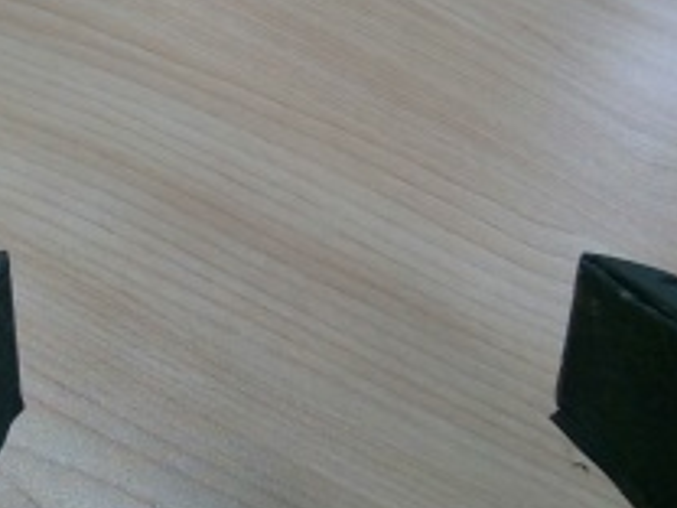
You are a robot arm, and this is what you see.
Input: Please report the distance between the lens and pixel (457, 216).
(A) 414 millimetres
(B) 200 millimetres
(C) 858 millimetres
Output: (B) 200 millimetres
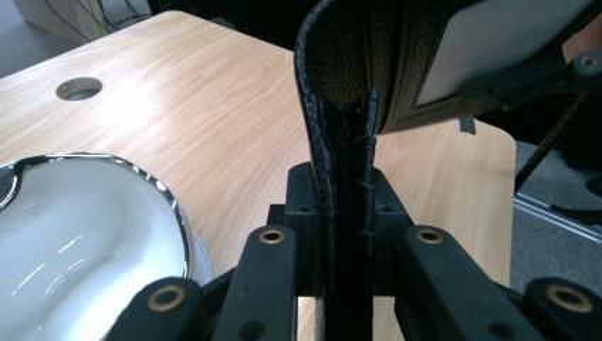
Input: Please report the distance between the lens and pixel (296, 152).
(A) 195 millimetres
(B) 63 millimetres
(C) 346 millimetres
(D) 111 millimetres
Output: (C) 346 millimetres
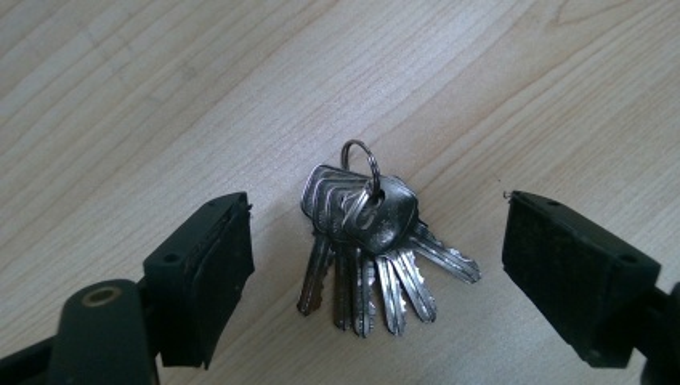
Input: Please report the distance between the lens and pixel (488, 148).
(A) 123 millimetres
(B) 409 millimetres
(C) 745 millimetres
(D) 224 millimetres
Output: (A) 123 millimetres
